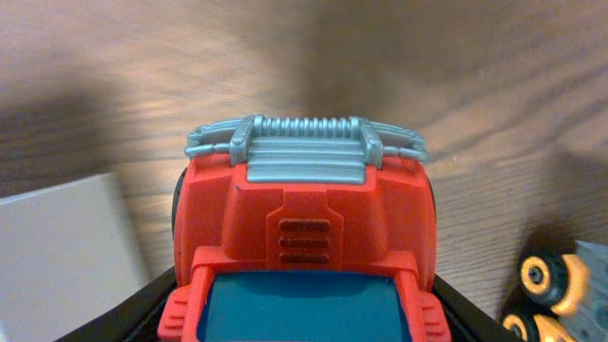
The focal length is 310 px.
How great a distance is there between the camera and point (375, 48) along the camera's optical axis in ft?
0.651

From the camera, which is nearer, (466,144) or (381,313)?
(381,313)

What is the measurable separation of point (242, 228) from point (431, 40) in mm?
188

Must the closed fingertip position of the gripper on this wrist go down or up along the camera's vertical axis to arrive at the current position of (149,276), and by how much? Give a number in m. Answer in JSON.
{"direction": "down", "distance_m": 0.047}

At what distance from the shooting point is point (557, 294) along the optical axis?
18.0 cm

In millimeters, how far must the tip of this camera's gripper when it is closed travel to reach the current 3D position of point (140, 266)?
190

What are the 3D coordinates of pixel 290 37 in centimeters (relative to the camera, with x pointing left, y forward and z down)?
(0.7, 20.1, -8.6)

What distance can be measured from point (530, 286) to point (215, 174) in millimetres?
227

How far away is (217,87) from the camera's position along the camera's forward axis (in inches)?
8.24

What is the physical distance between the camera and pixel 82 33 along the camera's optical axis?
21.0 cm

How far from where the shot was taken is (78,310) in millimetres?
244

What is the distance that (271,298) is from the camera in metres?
0.062

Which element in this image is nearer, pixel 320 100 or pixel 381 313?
pixel 381 313

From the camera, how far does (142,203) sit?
0.743ft

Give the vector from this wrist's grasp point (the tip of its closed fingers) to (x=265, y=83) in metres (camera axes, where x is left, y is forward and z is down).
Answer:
(0.024, 0.112, -0.093)

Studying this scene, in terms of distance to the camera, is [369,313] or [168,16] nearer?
[369,313]

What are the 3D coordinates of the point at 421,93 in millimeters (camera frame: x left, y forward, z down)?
(-78, 201, -50)

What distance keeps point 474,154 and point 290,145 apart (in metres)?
0.178

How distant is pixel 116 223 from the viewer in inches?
9.06

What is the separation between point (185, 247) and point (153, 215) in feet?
0.592

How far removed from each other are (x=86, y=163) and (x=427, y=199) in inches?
9.55

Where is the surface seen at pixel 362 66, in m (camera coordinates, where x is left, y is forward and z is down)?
(-0.040, 0.201, -0.068)

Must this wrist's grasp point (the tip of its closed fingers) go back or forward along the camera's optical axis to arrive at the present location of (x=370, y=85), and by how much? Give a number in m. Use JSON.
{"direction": "forward", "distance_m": 0.107}

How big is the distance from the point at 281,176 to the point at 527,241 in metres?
0.223

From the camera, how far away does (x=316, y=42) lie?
200 millimetres
